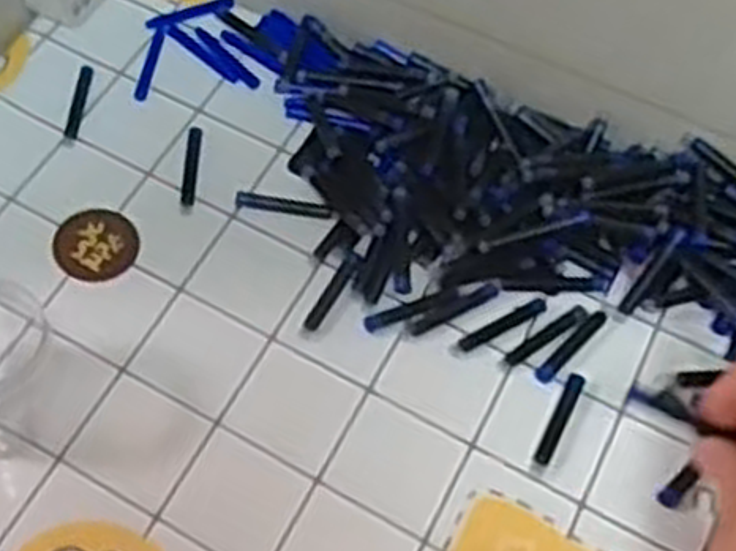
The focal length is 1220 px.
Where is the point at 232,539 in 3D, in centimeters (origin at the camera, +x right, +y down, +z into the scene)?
(-5.5, 10.5, 50.1)

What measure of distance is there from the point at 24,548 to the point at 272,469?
0.11 meters

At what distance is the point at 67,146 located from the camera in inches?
23.33

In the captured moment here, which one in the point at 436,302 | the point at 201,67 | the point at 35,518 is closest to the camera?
the point at 35,518

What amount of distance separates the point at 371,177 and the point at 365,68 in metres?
0.07

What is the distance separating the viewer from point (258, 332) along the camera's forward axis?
0.56 metres

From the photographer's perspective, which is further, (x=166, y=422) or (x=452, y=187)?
(x=452, y=187)

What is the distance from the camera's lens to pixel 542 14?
23.80 inches

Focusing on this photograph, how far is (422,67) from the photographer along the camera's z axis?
62.6 cm

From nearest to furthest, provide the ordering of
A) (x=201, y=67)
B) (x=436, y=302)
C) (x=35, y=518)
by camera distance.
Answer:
(x=35, y=518), (x=436, y=302), (x=201, y=67)

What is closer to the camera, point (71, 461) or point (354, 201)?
point (71, 461)

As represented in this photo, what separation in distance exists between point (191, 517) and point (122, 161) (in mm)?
186

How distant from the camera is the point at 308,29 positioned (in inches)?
25.32

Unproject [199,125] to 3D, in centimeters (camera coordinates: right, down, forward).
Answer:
(-8.5, -7.6, 61.3)

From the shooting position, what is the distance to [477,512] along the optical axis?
52.4 cm

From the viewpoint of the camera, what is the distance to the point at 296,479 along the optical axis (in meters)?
0.52

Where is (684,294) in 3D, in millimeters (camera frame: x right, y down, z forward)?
(142, 7, 594)

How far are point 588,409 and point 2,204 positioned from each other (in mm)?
283

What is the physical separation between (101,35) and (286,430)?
0.24 meters

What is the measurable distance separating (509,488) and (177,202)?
199 millimetres

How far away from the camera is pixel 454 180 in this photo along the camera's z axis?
0.59 metres

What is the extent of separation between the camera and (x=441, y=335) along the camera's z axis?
1.860ft

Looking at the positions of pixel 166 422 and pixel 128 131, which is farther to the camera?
pixel 128 131
